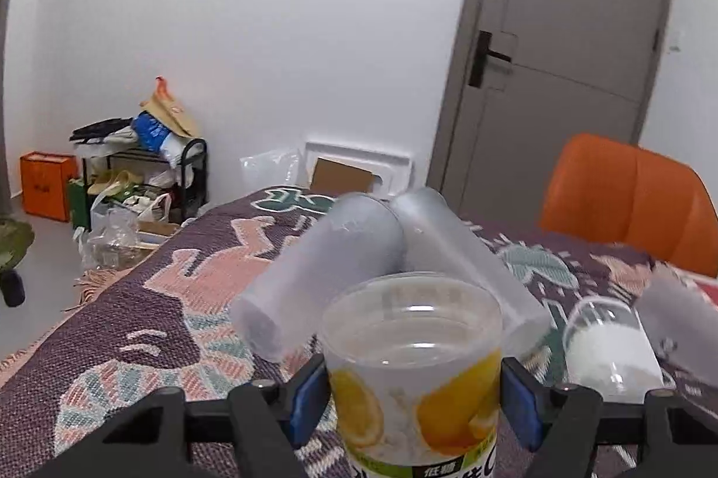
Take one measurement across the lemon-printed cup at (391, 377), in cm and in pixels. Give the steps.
Real size ≈ 4.8 cm
Edge pixels: (330, 377), (498, 377)
Size in the image = 498 - 330 = 168 px
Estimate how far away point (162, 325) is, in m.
0.28
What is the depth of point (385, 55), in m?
1.55
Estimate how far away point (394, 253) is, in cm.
35.3
